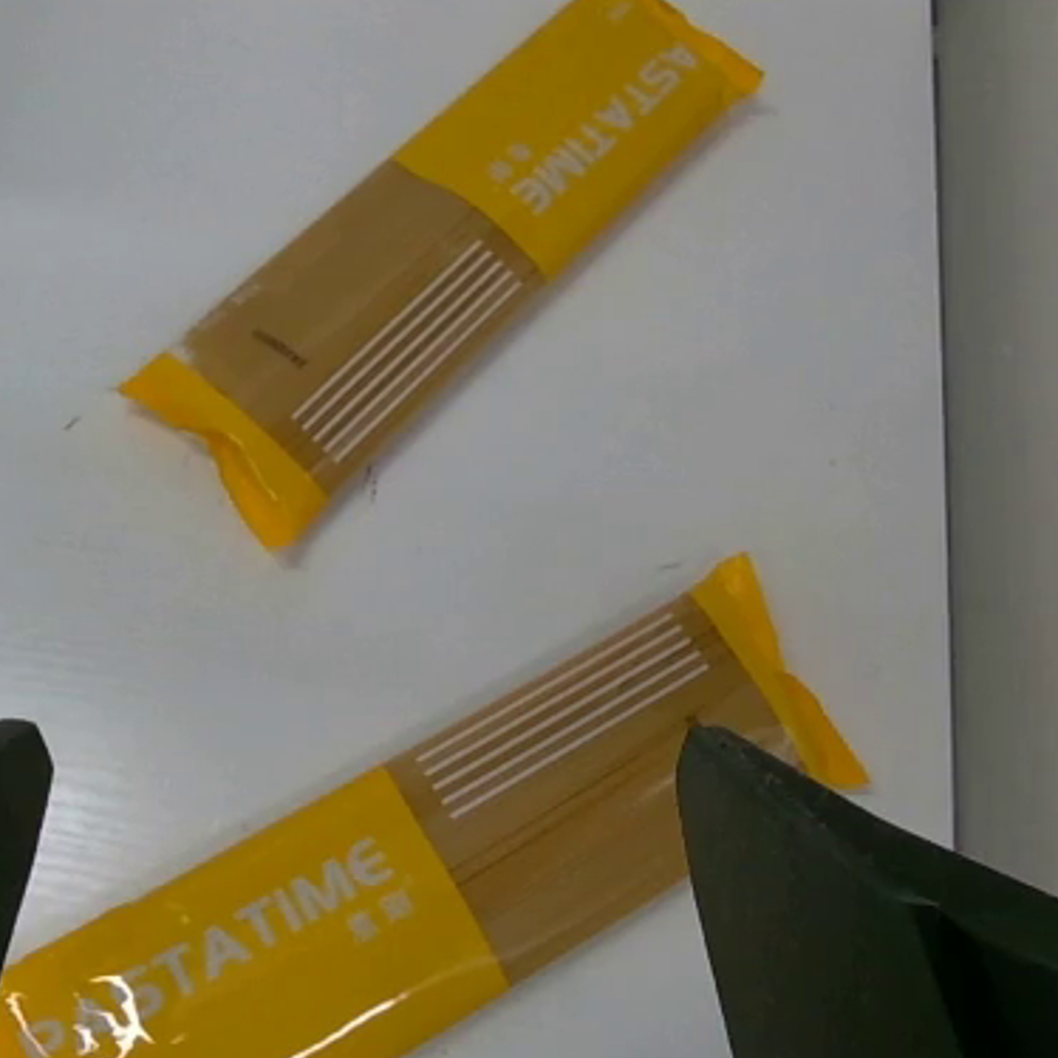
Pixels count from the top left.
For a 40 millimetres opening, is the yellow pack located at (298, 380) narrow enough?
nope

